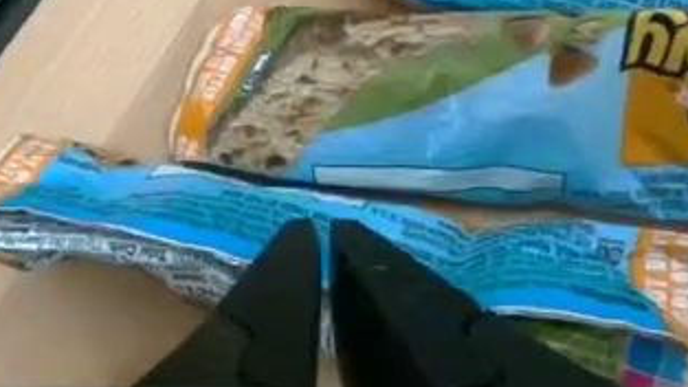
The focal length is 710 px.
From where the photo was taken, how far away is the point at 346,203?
0.431 feet

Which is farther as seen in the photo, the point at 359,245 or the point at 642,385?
the point at 642,385

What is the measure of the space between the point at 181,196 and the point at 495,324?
7.6cm

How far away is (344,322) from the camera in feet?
0.32

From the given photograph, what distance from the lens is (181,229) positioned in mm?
127

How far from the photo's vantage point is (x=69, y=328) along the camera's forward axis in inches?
5.59

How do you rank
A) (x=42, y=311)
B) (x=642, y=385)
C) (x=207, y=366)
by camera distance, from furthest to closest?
1. (x=42, y=311)
2. (x=642, y=385)
3. (x=207, y=366)

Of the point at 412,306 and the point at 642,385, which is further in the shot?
the point at 642,385

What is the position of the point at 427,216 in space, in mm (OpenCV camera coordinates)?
(14, 4, 131)

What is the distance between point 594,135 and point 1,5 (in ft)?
0.50

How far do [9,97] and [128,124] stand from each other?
3.5cm

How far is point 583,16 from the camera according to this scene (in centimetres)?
12.1

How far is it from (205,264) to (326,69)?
0.04 meters

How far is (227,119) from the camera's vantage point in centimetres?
14.1

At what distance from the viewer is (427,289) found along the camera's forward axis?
8.3 centimetres

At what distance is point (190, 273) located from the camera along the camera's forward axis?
125 mm

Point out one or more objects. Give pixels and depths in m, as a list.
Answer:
- blue bar (141, 220): 0.129 m

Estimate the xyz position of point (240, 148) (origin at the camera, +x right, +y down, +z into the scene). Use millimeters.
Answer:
(-20, -9, 138)
